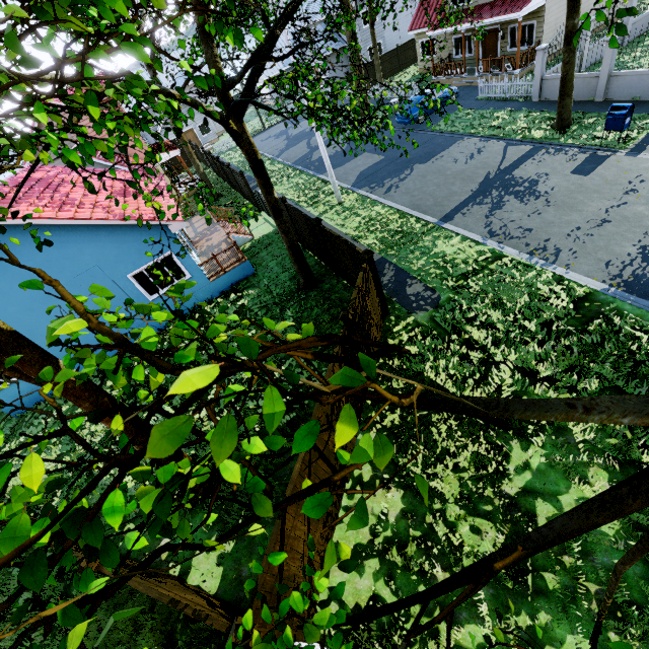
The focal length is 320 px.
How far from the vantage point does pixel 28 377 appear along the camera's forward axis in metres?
5.24

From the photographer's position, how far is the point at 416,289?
1130 cm

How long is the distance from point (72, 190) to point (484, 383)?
684 inches

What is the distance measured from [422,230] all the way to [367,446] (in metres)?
13.8

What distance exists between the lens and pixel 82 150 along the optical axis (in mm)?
3143

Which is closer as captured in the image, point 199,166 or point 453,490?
point 453,490

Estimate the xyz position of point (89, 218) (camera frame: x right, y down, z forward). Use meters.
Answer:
(-8.18, -3.69, 11.30)

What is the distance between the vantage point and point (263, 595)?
242 centimetres

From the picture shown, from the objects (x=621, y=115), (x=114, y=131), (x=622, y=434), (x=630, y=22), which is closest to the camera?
(x=114, y=131)

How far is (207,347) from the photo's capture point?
42.9 ft

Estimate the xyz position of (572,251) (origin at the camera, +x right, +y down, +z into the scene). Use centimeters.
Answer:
(778, -228, 1019)

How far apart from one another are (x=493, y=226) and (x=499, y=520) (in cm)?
1023

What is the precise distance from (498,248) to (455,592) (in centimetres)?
1010

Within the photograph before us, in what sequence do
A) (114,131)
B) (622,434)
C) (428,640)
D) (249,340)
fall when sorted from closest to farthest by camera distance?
(249,340), (114,131), (428,640), (622,434)

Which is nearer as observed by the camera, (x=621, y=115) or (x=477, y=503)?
(x=477, y=503)

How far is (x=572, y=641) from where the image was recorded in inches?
191

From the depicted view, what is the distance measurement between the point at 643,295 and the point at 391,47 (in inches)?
1682

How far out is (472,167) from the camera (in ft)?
52.0

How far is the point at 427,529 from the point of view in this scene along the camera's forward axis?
6.40 metres

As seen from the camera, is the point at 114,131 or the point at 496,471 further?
the point at 496,471

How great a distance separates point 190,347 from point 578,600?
7181 millimetres

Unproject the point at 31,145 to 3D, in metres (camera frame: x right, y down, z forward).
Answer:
(-2.29, -1.40, 2.54)

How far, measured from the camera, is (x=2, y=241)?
35.5 feet
